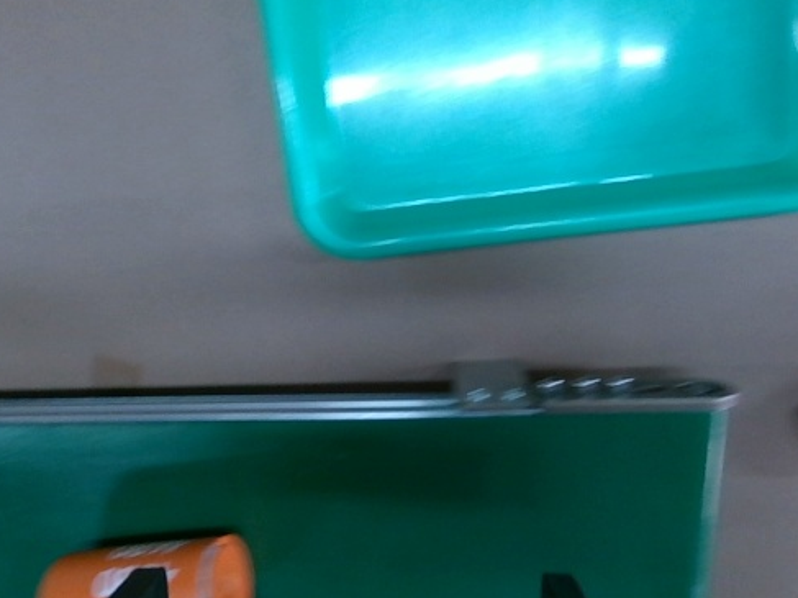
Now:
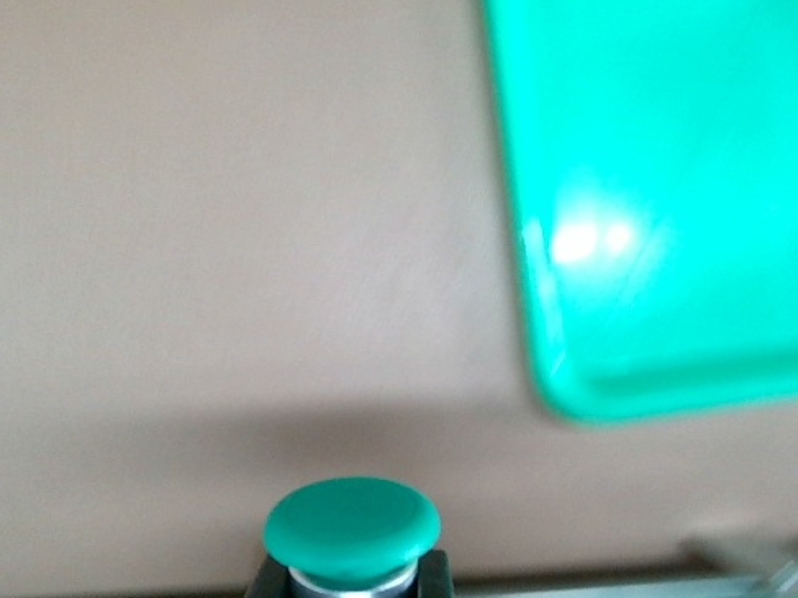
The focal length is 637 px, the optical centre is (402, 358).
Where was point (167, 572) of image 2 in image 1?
[25, 372]
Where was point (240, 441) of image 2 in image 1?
[68, 264]
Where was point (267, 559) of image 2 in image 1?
on the gripper
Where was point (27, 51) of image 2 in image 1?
out of view
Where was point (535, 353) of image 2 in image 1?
[294, 187]
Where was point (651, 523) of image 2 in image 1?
[423, 346]
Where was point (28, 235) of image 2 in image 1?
out of view
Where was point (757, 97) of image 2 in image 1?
out of view
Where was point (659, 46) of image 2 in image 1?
out of view
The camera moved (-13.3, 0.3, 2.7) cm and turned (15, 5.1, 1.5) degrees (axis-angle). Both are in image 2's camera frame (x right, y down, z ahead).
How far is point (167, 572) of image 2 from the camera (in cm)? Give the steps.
In image 1: (25, 372)
Lens distortion: small
Corrected for the turn = (25, 372) rotated by (-15, -5.1, -1.5) degrees = (-73, 562)
Disparity in x = -73 - 167 = -240 px
Pixels from centre = -73 - 402 = -475 px
Depth = (focal length * move right - pixels from centre * move ahead) / disparity = (637 * (-13.3) - (-475) * 2.7) / (-240) = (-8472.1 - (-1282.5)) / (-240) = -7189.6 / (-240) = 30.0 cm
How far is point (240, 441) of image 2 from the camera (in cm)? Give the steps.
In image 1: (68, 264)
Lens distortion: small
Corrected for the turn = (68, 264) rotated by (-15, -5.1, -1.5) degrees = (-8, 441)
Disparity in x = -8 - 240 = -248 px
Pixels from centre = -8 - 402 = -410 px
Depth = (focal length * move right - pixels from centre * move ahead) / disparity = (637 * (-13.3) - (-410) * 2.7) / (-248) = (-8472.1 - (-1107)) / (-248) = -7365.1 / (-248) = 29.7 cm
